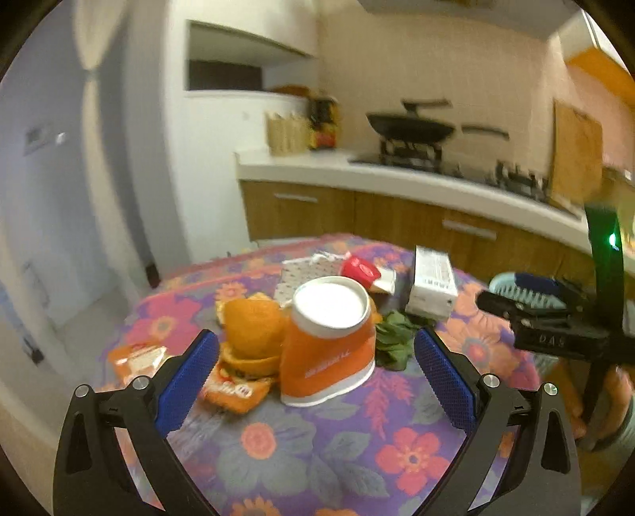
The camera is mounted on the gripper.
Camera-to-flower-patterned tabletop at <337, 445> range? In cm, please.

17.0 centimetres

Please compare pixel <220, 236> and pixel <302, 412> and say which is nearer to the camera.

pixel <302, 412>

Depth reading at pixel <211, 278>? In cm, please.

38.8 centimetres

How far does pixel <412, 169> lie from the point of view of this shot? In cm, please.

59.9 centimetres

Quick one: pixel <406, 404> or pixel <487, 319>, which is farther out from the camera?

pixel <487, 319>

